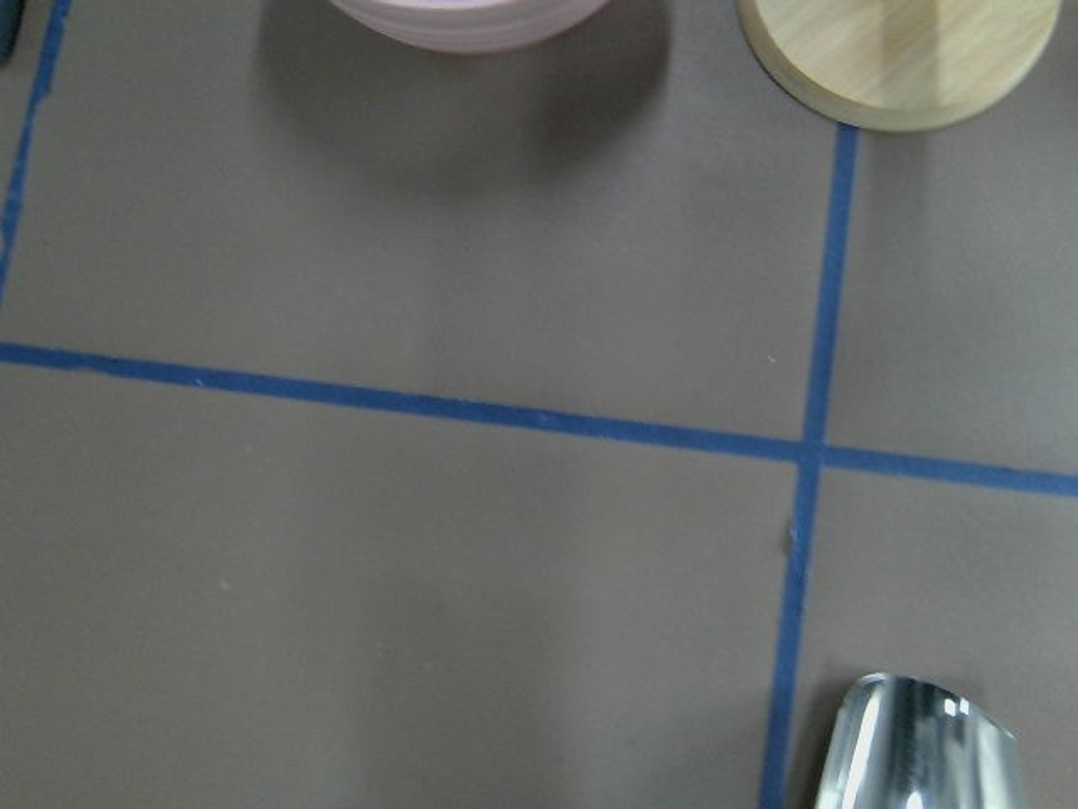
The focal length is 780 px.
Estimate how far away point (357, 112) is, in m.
0.38
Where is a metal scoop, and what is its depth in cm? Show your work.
Position in the image: (915, 745)
Opposite edges: (831, 741), (1014, 741)
Apparent size = 1014 - 831 = 183 px
Real size ~ 8.0 cm
Depth = focal length * real size / apparent size = 780 * 8.0 / 183 = 34.1 cm
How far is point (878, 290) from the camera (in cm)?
36.2
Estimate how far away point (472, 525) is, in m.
0.36
